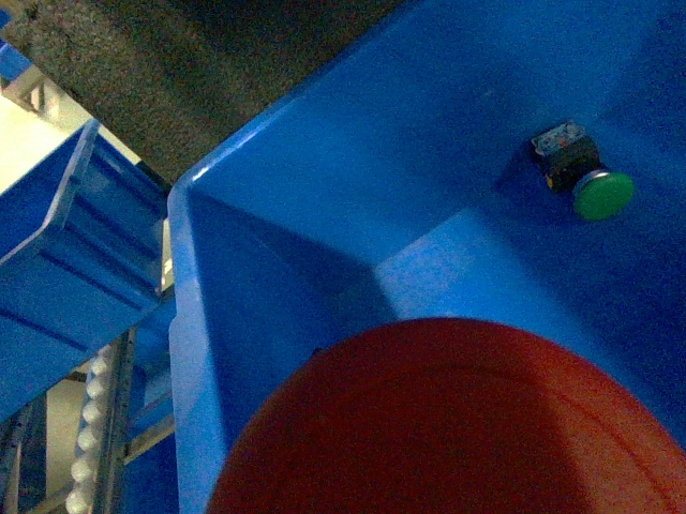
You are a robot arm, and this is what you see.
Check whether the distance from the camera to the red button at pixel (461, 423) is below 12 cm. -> Yes.
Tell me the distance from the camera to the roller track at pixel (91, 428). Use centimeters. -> 50.0 cm.
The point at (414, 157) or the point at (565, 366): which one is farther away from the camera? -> The point at (414, 157).
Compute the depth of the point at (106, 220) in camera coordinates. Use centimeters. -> 56.4 cm.
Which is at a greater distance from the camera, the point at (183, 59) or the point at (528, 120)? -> The point at (528, 120).
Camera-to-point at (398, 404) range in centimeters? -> 6.5 cm.
